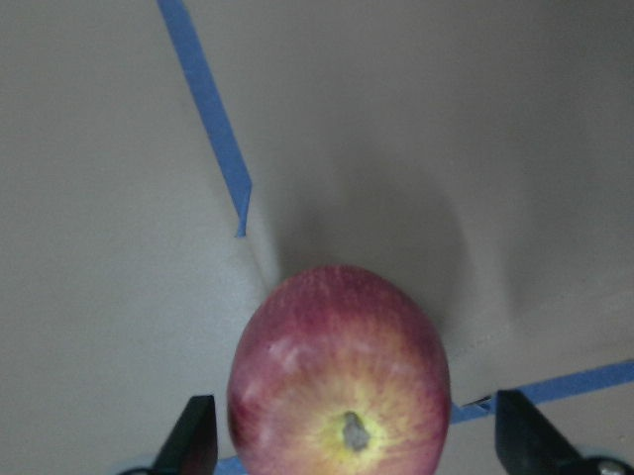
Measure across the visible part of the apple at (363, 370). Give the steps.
True size ≈ 6.7 cm
Opposite edges: (231, 370), (448, 370)
Size in the image = 448 - 231 = 217 px
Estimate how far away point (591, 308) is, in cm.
17.5
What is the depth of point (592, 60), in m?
0.155
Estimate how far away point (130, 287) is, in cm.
19.2
